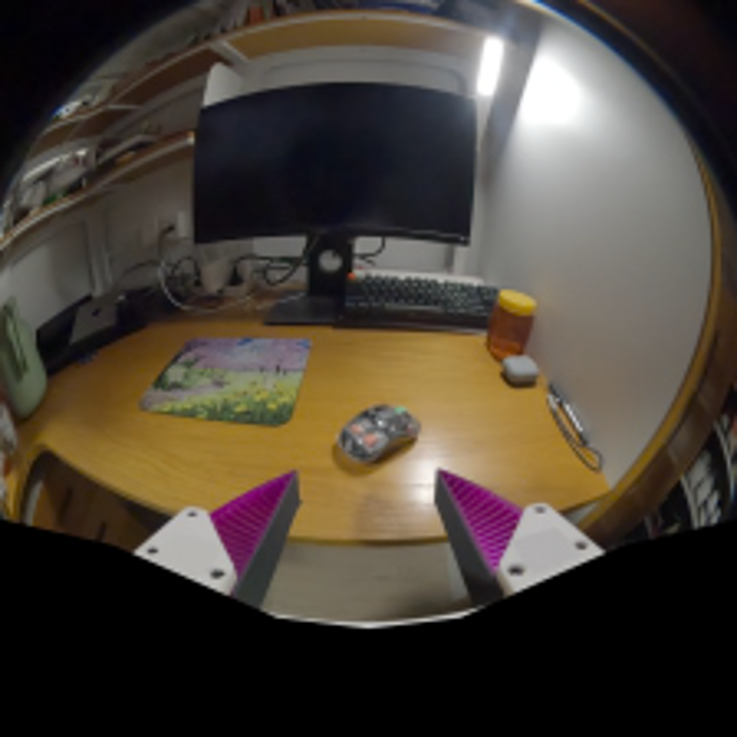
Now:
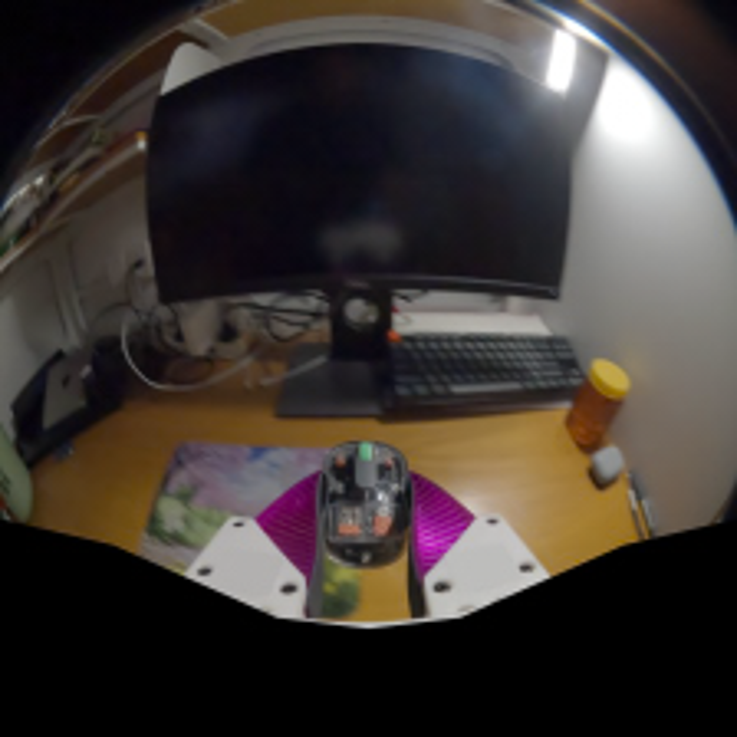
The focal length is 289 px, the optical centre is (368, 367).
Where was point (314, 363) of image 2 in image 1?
[295, 297]
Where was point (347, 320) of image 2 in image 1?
[320, 266]
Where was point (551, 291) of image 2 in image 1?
[462, 238]
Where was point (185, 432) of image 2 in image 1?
[196, 334]
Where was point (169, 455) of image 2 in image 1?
[181, 346]
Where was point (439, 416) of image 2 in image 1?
[378, 328]
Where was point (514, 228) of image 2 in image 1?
[426, 195]
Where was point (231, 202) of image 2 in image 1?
[249, 181]
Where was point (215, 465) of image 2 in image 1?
[215, 347]
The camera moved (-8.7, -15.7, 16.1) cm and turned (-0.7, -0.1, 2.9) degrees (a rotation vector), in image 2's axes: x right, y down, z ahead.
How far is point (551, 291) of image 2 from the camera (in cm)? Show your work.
Match in image 1: (462, 238)
Lens distortion: too large to triangulate
Depth by eye ≈ 32.8 cm
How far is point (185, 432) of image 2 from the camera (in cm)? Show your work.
Match in image 1: (196, 334)
Lens distortion: too large to triangulate
Depth by eye ≈ 36.7 cm
